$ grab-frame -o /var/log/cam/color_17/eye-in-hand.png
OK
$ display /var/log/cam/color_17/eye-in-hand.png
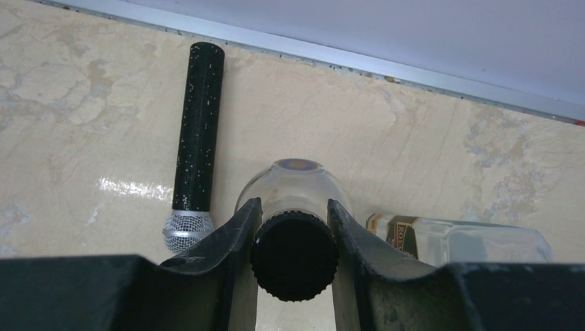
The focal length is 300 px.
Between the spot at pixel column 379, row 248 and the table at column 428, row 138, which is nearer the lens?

The spot at pixel column 379, row 248.

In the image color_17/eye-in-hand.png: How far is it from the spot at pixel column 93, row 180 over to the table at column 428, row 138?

~39.9 cm.

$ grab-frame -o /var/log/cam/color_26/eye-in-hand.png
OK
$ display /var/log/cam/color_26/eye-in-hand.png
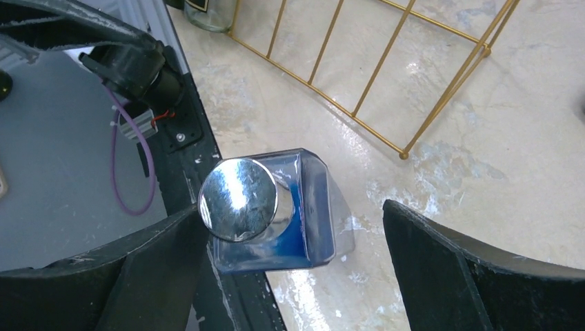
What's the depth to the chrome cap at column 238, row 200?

~11.3 cm.

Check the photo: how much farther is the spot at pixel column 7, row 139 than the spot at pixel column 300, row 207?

~43.8 cm.

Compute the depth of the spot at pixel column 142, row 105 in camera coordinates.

~48.7 cm.

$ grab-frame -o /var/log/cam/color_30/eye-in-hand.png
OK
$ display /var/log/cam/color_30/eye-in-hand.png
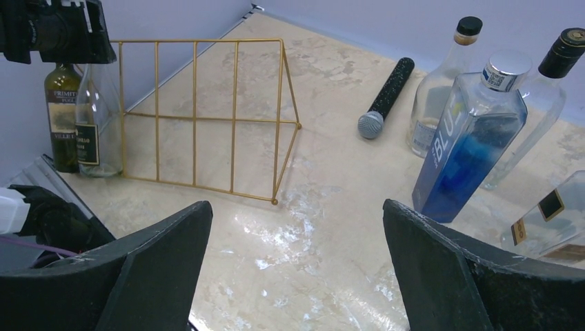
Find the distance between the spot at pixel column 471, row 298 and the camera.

~6.5 cm.

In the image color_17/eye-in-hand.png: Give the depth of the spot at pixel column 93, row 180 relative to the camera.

~33.7 cm.

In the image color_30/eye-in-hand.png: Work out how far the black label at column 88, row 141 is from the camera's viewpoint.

~57.4 cm.

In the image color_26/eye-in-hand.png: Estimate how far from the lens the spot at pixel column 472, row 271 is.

~7.2 cm.

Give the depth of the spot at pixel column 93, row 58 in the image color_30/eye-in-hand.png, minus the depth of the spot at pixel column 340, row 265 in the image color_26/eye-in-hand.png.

8.9 cm.

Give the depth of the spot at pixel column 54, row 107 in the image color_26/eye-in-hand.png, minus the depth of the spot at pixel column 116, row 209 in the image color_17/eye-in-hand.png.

23.3 cm.

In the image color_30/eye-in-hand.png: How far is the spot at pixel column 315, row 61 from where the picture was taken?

~76.6 cm.

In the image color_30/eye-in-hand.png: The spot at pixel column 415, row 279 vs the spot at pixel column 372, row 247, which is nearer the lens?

The spot at pixel column 415, row 279.

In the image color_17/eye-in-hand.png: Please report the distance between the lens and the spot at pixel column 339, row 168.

~36.0 cm.

